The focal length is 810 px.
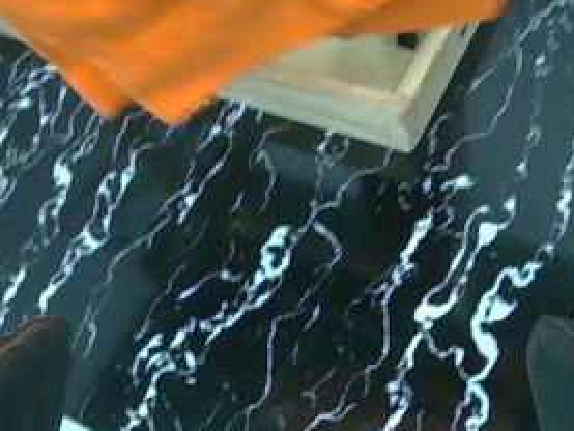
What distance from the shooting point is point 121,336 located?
2.038 feet

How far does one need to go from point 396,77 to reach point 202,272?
22.5cm

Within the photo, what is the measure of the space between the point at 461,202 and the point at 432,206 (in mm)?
22

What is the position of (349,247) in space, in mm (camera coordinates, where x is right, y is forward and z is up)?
(47, 615, -24)

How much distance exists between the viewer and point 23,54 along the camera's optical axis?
80.3cm

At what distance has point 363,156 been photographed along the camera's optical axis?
2.141 feet

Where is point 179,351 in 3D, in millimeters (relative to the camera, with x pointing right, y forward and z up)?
(-80, 604, -101)

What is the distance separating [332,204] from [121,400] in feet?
0.714

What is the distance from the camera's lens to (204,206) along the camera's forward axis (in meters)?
0.664

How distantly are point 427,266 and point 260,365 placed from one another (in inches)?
5.58

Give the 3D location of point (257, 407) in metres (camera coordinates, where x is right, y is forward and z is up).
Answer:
(-0.020, 0.569, -0.134)

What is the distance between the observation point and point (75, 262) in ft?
2.183

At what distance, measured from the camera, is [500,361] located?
54.6 centimetres

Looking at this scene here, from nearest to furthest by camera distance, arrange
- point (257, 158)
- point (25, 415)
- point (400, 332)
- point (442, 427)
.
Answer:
point (25, 415)
point (442, 427)
point (400, 332)
point (257, 158)

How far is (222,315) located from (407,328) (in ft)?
0.455

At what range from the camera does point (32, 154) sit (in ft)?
2.409

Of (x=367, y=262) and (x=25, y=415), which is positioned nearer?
(x=25, y=415)

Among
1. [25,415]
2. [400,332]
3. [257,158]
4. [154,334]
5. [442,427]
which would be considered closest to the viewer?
[25,415]

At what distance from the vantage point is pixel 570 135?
2.032 ft

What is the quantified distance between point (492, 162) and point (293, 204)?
158 mm

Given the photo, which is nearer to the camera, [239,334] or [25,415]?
[25,415]

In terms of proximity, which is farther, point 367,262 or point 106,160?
point 106,160

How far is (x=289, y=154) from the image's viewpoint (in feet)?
2.200
